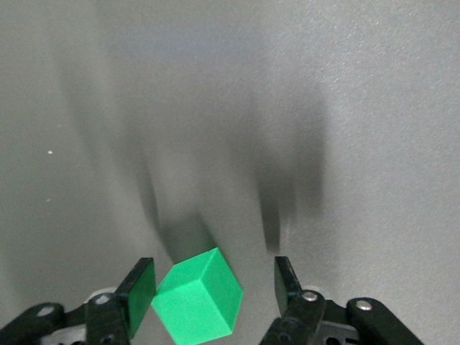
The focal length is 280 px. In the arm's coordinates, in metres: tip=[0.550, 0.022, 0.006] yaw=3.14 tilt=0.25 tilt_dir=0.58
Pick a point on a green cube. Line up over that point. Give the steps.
Green cube: pixel (197, 301)
Spot straight below the gripper: (214, 280)
Offset right in the image ≈ -0.001 m
Offset up in the image ≈ 0.006 m, after correcting for the viewing angle (in raw pixels, the point is below the landing spot)
Image right, in the arm's axes = (cos(yaw), sin(yaw)) = (cos(3.14), sin(3.14)) = (-1.000, 0.002)
Image up, in the arm's axes = (-sin(yaw), cos(yaw)) = (-0.002, -1.000)
Move = offset right · image right + offset up · image up = -0.001 · (-1.000, 0.002) + 0.006 · (-0.002, -1.000) = (0.001, -0.006) m
Goal = tip + move = (0.550, 0.022) + (0.001, -0.006) = (0.551, 0.016) m
Length of the move = √(0.001² + (-0.006)²) = 0.006 m
Lined up before moving (within 0.02 m)? 0.006 < 0.02, so yes
